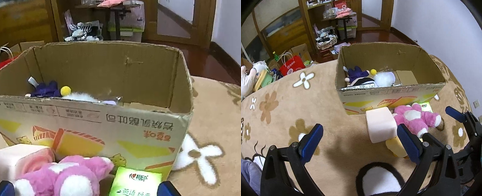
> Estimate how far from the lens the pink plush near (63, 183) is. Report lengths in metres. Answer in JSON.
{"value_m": 0.098}
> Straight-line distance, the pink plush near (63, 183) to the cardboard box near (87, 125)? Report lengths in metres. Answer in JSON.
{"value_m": 0.069}
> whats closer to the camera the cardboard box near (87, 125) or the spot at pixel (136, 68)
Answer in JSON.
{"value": "cardboard box near (87, 125)"}
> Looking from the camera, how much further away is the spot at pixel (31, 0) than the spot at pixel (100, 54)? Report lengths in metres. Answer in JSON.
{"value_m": 0.842}
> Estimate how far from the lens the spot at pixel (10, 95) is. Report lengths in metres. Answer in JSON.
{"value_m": 0.236}
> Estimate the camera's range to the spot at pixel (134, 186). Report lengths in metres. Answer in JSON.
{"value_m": 0.166}
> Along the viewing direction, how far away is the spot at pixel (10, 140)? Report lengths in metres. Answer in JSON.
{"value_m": 0.217}
